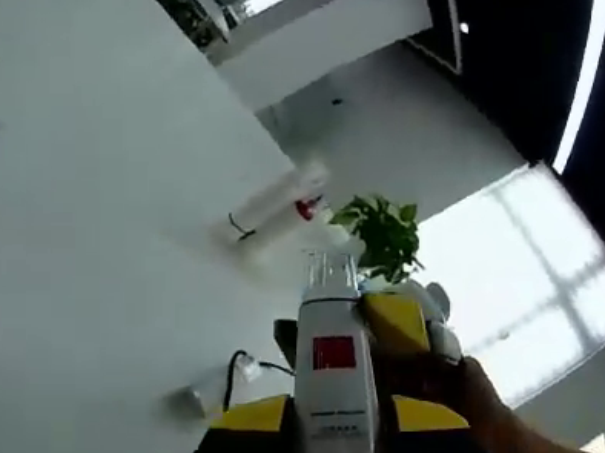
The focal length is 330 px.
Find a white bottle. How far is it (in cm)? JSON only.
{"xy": [337, 383], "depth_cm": 10.1}
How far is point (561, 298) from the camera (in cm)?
223.4
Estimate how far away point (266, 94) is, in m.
2.916
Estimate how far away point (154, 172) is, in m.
0.363
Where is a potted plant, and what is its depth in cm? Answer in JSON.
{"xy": [380, 231], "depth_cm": 124.7}
